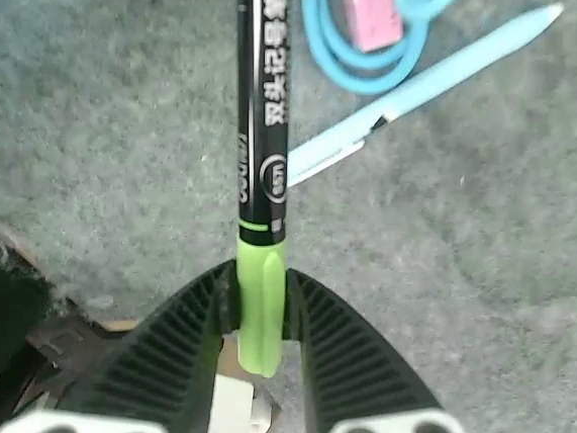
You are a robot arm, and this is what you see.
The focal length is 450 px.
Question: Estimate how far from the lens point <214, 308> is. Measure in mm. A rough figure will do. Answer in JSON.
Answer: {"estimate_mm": 113}

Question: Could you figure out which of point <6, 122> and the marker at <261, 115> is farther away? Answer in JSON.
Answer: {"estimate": "point <6, 122>"}

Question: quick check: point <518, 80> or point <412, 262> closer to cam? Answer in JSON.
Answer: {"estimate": "point <518, 80>"}

